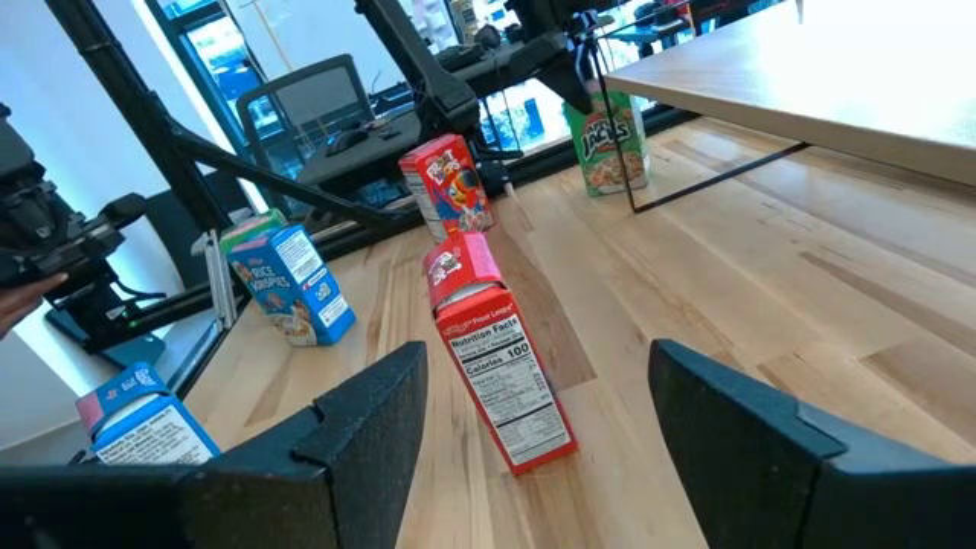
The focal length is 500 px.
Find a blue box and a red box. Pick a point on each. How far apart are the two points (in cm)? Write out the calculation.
Blue box: at (276, 261), depth ≈ 46.8 cm
Red box: at (479, 319), depth ≈ 23.5 cm
Offset across the image ≈ 20.4 cm
Depth offset = 46.8 − 23.5 = 23.3 cm
Distance = √(offset across the image² + depth offset²) = √(20.4² + 23.3²) = 31.0 cm
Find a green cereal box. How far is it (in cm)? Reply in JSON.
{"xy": [590, 127], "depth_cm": 56.0}
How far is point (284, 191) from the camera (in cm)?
70.0
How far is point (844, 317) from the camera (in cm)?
30.6
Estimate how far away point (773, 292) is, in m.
0.350
